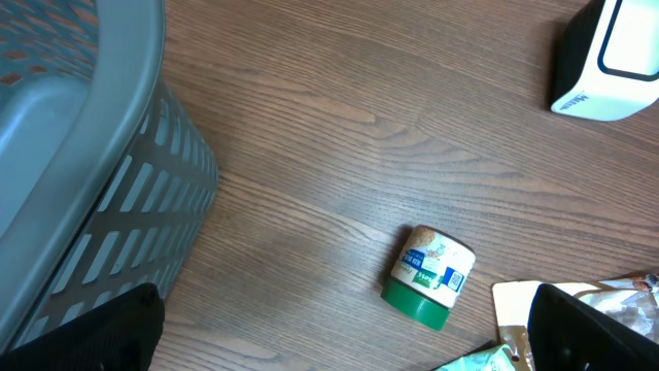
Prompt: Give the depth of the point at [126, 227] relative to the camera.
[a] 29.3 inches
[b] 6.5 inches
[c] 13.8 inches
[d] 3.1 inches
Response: [b] 6.5 inches

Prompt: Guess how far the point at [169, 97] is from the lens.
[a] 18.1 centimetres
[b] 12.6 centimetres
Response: [a] 18.1 centimetres

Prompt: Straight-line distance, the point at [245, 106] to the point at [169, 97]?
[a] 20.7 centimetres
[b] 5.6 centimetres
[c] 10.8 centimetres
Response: [a] 20.7 centimetres

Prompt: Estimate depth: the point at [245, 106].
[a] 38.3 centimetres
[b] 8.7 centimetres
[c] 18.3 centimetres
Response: [a] 38.3 centimetres

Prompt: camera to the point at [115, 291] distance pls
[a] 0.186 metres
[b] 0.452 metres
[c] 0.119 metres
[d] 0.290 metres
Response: [a] 0.186 metres

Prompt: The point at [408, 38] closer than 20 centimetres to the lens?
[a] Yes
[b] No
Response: [b] No

